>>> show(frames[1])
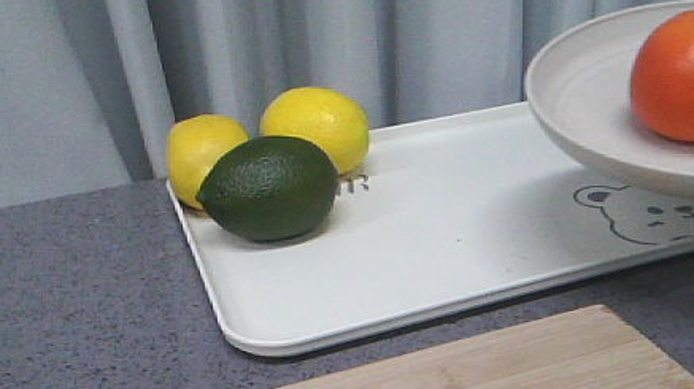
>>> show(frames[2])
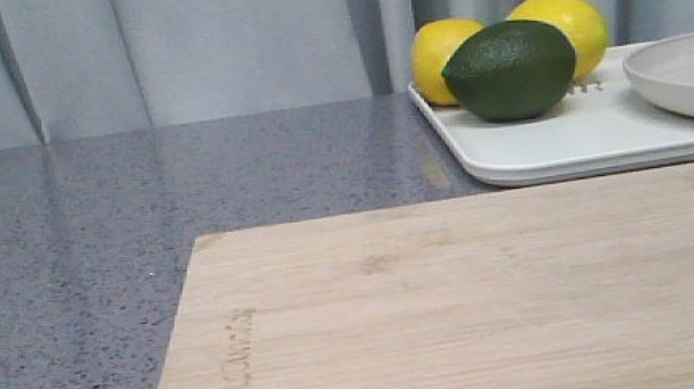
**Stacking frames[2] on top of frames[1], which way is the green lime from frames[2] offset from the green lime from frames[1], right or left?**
right

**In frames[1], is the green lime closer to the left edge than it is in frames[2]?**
yes

